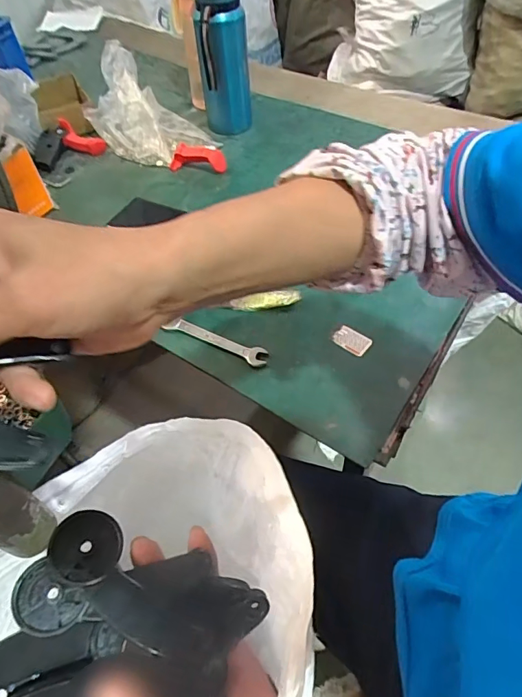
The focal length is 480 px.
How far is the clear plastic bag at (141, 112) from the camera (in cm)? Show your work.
Edge pixels: (107, 40), (211, 148)
Real size ≈ 22.6 cm
Apparent size = √((211 - 107)² + (148 - 40)²) = 150 px
Depth = focal length · real size / apparent size = 480 · 22.6 / 150 = 72.3 cm
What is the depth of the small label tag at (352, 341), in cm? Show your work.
Edge pixels: (334, 331), (367, 351)
Real size ≈ 4.3 cm
Apparent size = √((367 - 334)² + (351 - 331)²) = 39 px
Depth = focal length · real size / apparent size = 480 · 4.3 / 39 = 52.9 cm
